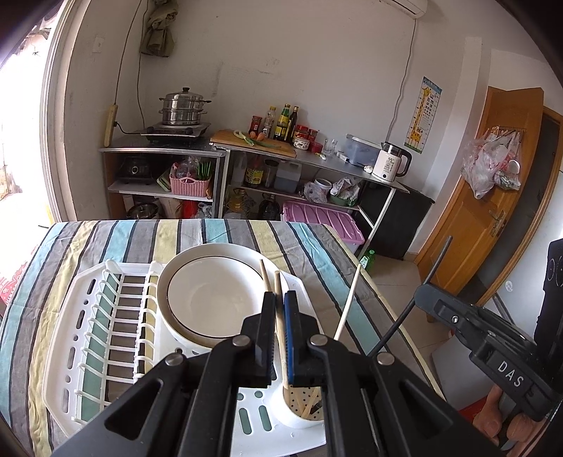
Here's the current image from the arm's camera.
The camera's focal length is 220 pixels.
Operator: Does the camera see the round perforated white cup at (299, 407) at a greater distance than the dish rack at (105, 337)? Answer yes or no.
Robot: No
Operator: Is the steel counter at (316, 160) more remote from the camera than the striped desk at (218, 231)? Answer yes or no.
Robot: Yes
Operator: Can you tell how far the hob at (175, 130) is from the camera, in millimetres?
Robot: 892 millimetres
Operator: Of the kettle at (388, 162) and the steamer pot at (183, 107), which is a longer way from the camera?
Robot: The kettle
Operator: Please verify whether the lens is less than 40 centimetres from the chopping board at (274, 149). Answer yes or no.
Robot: No
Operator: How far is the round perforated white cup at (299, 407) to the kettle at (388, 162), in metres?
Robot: 1.255 metres
